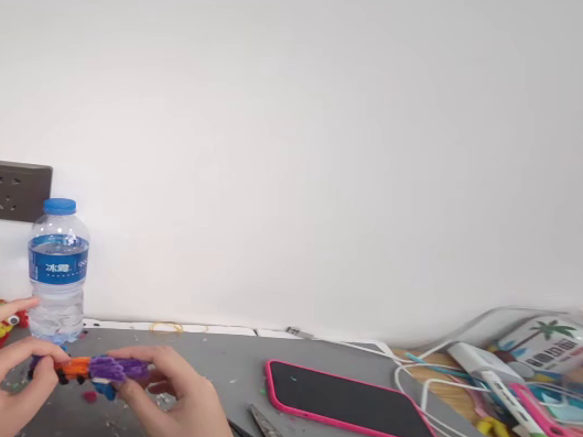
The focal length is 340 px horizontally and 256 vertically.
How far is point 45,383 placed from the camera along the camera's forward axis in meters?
0.20

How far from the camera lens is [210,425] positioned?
235 millimetres

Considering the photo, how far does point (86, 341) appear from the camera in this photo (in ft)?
1.17

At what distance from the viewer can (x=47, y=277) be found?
275 mm

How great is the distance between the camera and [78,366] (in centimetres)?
23.6

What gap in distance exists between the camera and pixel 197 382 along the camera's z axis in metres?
0.25

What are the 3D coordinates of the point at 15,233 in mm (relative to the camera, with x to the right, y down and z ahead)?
(-278, 21, 299)

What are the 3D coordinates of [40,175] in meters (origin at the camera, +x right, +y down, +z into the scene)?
(-0.217, -0.059, 0.270)

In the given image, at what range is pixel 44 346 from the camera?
0.700ft

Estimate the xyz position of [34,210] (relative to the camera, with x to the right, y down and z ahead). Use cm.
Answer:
(-23.4, -1.3, 28.1)

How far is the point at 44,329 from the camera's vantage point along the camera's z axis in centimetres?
30.6

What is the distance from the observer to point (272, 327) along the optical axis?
53.8 centimetres

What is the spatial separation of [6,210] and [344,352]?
490 mm

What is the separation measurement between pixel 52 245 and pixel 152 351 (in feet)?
0.51
